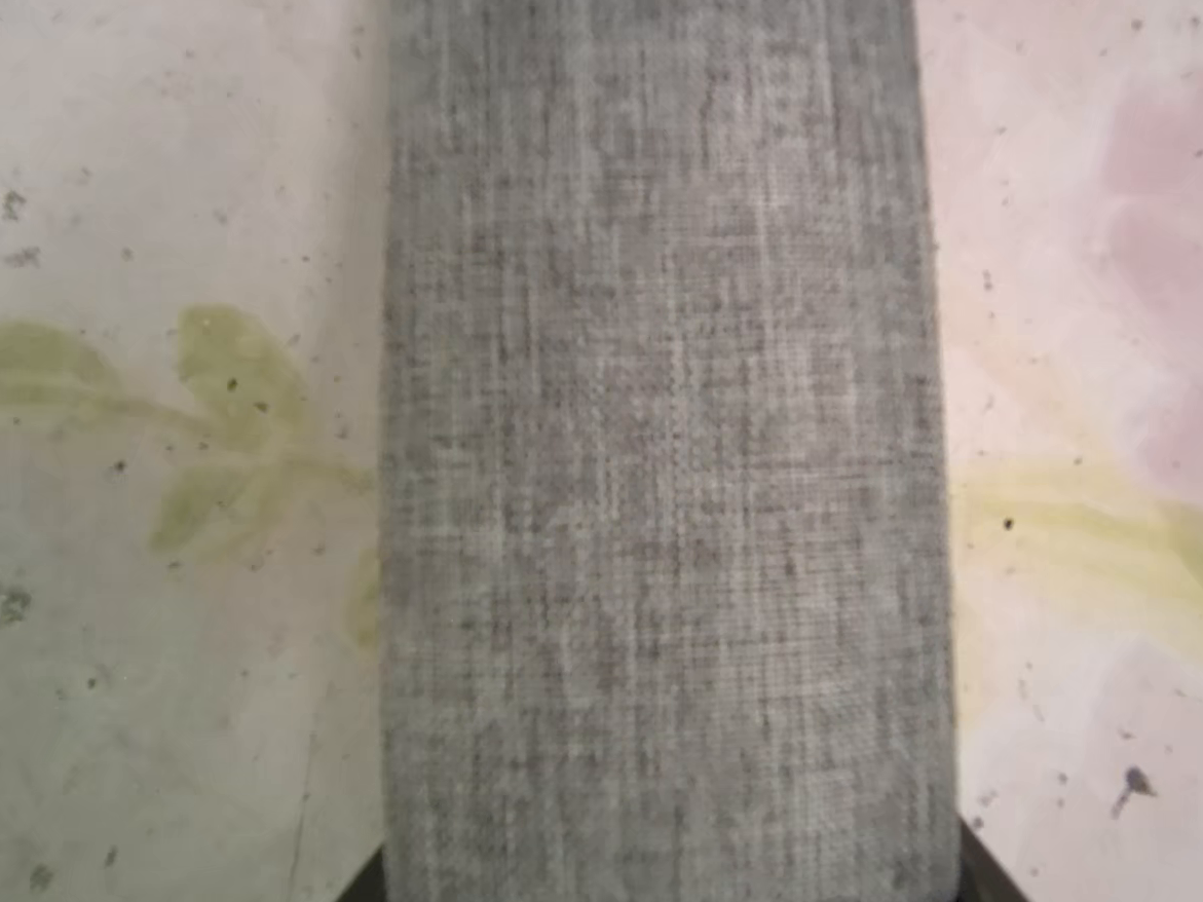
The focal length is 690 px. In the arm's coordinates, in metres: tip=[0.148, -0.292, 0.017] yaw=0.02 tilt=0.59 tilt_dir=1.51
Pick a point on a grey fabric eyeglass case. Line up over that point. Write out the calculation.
Grey fabric eyeglass case: at (670, 704)
Spot straight below the gripper: (674, 810)
Gap right in the picture ~ -0.003 m
Gap up in the picture ~ 0.023 m
Picture right, in the arm's axes = (cos(yaw), sin(yaw)) = (cos(0.02), sin(0.02)) = (1.000, 0.020)
Picture up, in the arm's axes = (-sin(yaw), cos(yaw)) = (-0.020, 1.000)
Move = gap right * picture right + gap up * picture up = -0.003 * (1.000, 0.020) + 0.023 * (-0.020, 1.000) = (-0.003, 0.023) m
New position = tip + move = (0.148, -0.292) + (-0.003, 0.023) = (0.145, -0.269) m
Length of the move = sqrt((-0.003)**2 + 0.023**2) = 0.023 m
Lined up already (within 0.02 m)? 0.023 >= 0.02, so no
